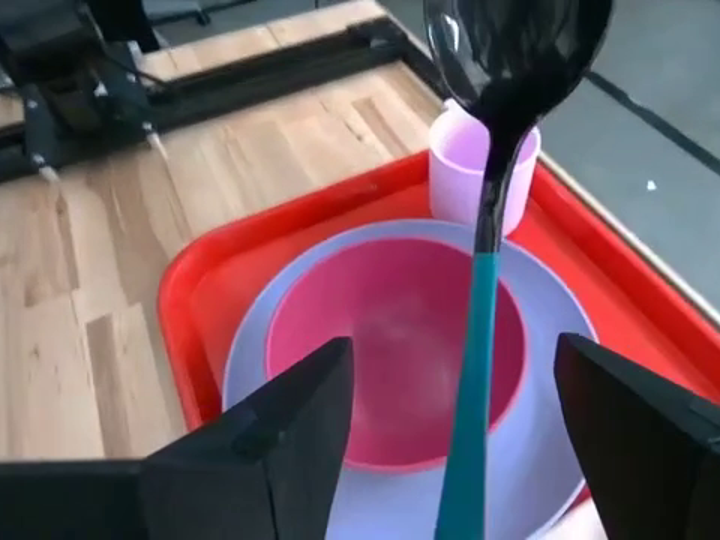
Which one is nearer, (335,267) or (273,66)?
(335,267)

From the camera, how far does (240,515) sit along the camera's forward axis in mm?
53

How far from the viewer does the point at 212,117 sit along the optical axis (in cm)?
57.6

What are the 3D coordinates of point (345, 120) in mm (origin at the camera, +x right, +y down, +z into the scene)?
(-15, -169, 553)

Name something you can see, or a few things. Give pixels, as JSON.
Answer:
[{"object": "spoon", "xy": [485, 300]}]

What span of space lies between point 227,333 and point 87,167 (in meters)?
0.28

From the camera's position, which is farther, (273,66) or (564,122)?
(564,122)

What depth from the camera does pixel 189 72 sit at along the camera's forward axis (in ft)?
2.08

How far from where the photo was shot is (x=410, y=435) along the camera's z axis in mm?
298

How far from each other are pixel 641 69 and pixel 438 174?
2.25 metres

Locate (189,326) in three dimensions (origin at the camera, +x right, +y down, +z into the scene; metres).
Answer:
(-0.133, 0.044, 0.395)

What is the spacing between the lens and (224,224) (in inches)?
17.21

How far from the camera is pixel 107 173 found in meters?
0.53

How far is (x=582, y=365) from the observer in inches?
3.34

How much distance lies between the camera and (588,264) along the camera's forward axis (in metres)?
0.40

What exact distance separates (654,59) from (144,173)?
241.5cm

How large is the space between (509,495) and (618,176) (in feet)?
5.49

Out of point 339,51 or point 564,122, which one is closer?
point 339,51
